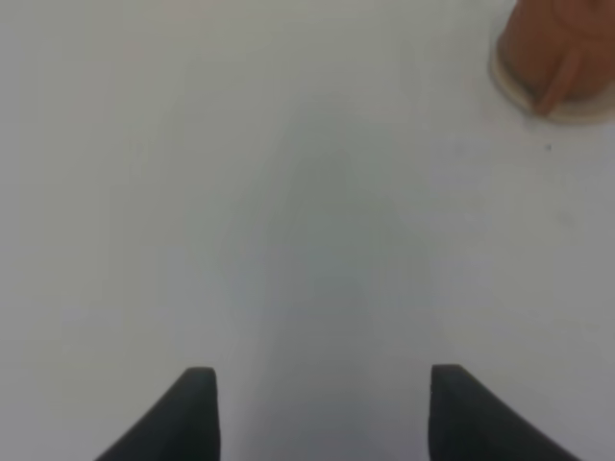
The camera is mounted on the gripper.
- How much more distant than the spot at pixel [296, 243] is the spot at pixel [151, 70]? A rough figure will do.
- about 7 cm
- Range to the spot at pixel [530, 50]? A rough figure will do.
- about 41 cm
- In this picture, how far from the camera is the spot at pixel [429, 89]? A rough figure will do.
- about 44 cm
- how far is the spot at pixel [434, 138] from the spot at pixel [429, 89] in real life
A rough figure will do.
- about 4 cm
- Compute the depth of the spot at pixel [198, 256] in camera coordinates. A rough figure will do.
- about 39 cm
- The spot at pixel [198, 256] to the spot at pixel [151, 70], how far? A rough figure will do.
- about 16 cm
- Please tell me the depth of the spot at pixel [598, 47] as seen from the camera. A rough figure will do.
- about 39 cm
